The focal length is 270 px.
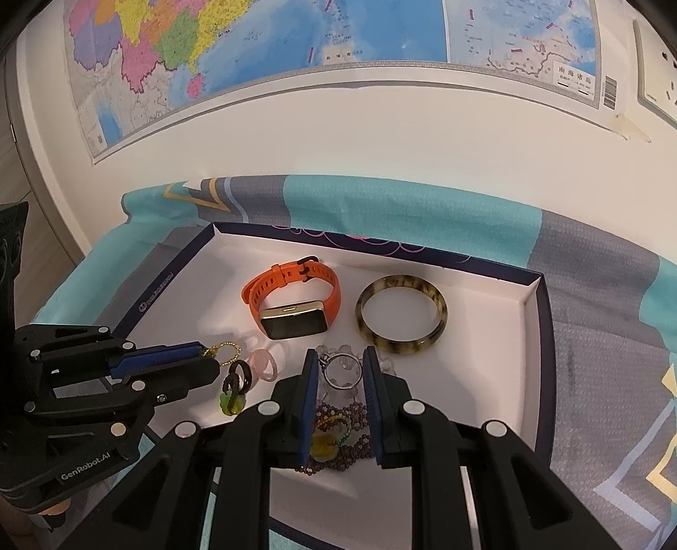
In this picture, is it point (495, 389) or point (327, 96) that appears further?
point (327, 96)

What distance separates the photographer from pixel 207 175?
0.329 meters

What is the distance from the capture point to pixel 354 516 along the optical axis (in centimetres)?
9.5

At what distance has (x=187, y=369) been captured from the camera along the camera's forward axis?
11.8cm

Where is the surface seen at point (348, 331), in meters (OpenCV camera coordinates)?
(0.006, 0.037, 0.176)

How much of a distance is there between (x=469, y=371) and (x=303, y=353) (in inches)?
4.13

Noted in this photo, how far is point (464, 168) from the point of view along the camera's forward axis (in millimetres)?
207

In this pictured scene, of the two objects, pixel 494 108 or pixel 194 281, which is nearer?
pixel 494 108

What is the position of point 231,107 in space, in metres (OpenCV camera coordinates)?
(-0.120, -0.191, 0.248)

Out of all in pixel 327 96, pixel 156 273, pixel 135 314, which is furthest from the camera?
pixel 156 273

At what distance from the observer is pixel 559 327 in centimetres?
14.8

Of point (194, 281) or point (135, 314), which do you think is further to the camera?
point (194, 281)

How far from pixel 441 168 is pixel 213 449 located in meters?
0.248

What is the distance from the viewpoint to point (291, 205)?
0.927 feet

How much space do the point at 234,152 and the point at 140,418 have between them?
30.0 cm

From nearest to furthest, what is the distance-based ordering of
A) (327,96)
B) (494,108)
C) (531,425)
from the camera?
1. (531,425)
2. (494,108)
3. (327,96)

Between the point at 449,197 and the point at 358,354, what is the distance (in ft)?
0.512

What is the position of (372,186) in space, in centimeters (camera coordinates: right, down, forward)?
(3.1, -8.3, 24.3)

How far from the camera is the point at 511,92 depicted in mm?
145

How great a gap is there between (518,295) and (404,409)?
0.484ft

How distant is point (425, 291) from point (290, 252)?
117 mm

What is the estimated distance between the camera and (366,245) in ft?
0.657

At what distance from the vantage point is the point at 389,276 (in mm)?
194
